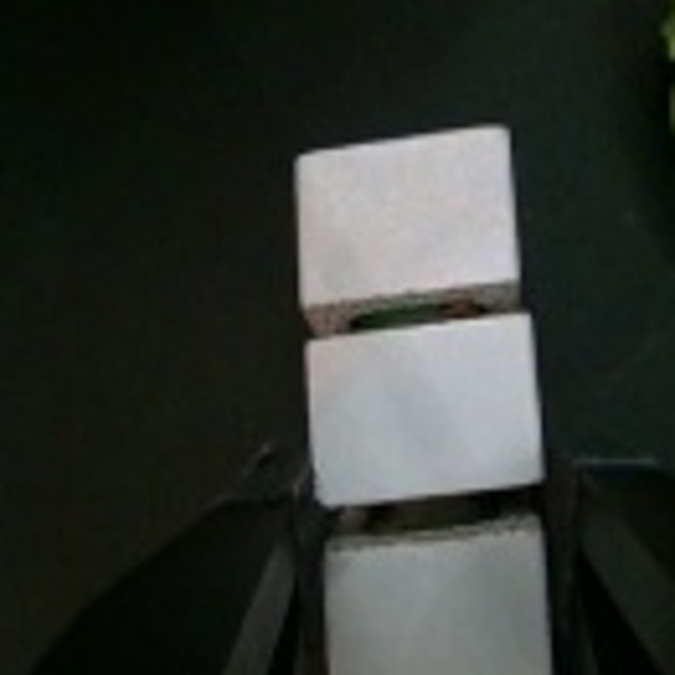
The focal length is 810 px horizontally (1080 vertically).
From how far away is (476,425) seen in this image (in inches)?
4.83

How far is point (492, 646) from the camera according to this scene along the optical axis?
121 mm

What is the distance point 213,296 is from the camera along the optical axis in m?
0.171

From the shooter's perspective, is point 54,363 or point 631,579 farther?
point 54,363

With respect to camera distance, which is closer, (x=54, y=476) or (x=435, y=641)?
(x=435, y=641)

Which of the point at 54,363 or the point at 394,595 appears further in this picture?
the point at 54,363

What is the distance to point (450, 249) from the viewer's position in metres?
0.127

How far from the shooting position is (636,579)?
93mm

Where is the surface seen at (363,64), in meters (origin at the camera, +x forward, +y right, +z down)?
(0.172, 0.006, -0.043)

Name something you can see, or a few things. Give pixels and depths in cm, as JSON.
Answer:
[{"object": "roll", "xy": [440, 620], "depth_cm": 12.2}]

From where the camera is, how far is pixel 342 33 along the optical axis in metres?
0.174

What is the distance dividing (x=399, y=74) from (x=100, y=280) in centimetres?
7.1

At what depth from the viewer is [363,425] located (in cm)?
12.6

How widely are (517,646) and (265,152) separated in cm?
9.4

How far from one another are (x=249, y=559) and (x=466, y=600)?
40mm

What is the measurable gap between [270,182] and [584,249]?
66mm

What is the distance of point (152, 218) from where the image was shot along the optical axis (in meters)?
0.176

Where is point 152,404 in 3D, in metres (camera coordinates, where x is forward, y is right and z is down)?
(0.170, -0.038, 0.010)
